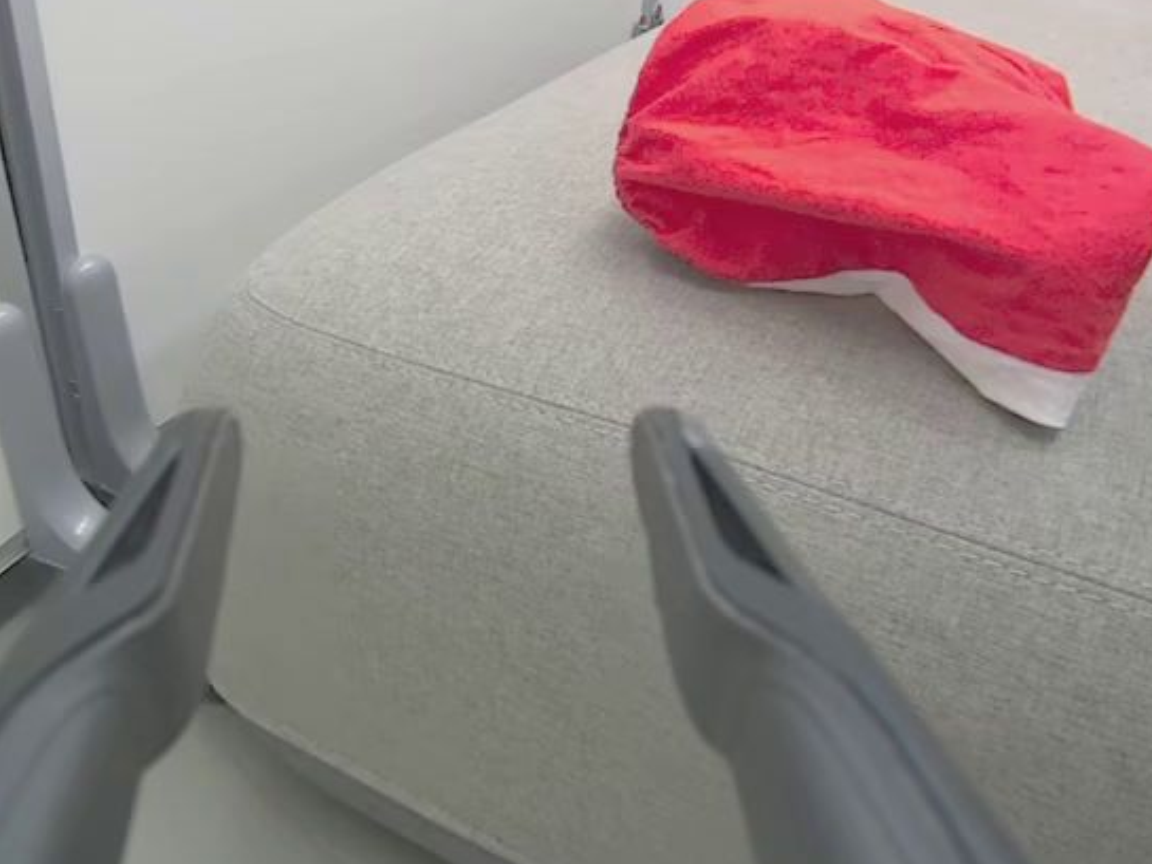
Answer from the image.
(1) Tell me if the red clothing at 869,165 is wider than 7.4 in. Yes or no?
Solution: No.
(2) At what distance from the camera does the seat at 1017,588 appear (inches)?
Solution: 11.8 in.
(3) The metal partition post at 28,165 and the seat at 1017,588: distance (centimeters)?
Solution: 57.9 cm.
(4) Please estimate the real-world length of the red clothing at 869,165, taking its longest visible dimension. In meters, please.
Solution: 0.187 m.
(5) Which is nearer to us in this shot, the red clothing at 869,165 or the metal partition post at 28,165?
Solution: The red clothing.
